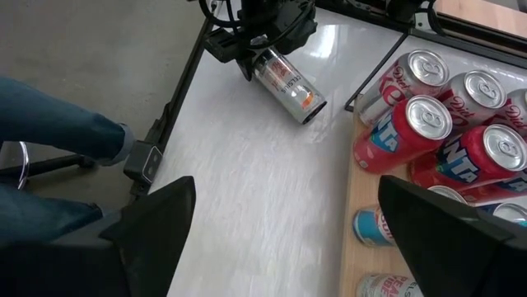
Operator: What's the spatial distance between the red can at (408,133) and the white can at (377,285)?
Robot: Roughly 169 millimeters.
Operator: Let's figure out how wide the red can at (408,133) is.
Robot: Something like 62 millimeters.
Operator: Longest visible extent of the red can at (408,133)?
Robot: around 121 millimeters
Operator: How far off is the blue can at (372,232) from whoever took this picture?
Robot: That's 304 millimeters.
